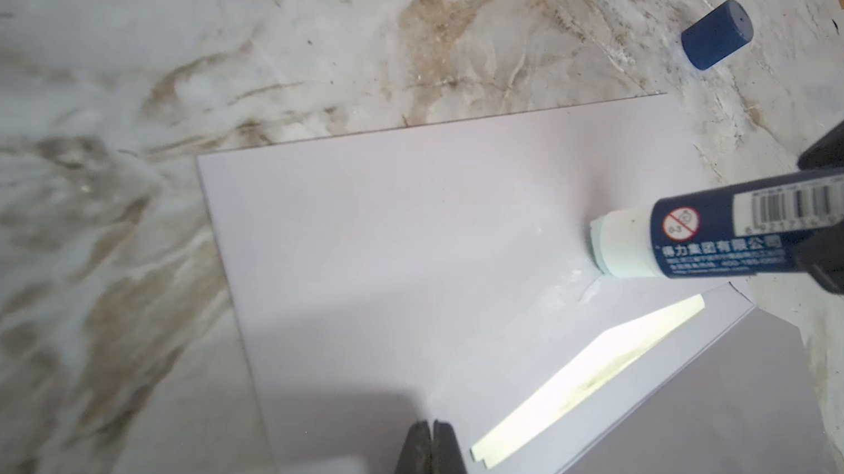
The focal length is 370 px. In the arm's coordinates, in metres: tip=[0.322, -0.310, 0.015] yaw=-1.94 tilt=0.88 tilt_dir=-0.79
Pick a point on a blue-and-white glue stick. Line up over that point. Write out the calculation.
Blue-and-white glue stick: at (732, 230)
Going straight down, the gripper lands at: (420, 449)
Error right in the picture ~ 0.069 m
Error up in the picture ~ 0.051 m
Picture right, in the arm's axes = (cos(yaw), sin(yaw)) = (cos(-1.94), sin(-1.94)) = (-0.361, -0.933)
Picture up, in the arm's axes = (-sin(yaw), cos(yaw)) = (0.933, -0.361)
Move = error right * picture right + error up * picture up = 0.069 * (-0.361, -0.933) + 0.051 * (0.933, -0.361) = (0.023, -0.083) m
New position = tip + move = (0.322, -0.310) + (0.023, -0.083) = (0.345, -0.393) m
Distance to move = sqrt(0.023**2 + (-0.083)**2) = 0.086 m
Lined up before moving (within 0.02 m)? 0.086 >= 0.02, so no
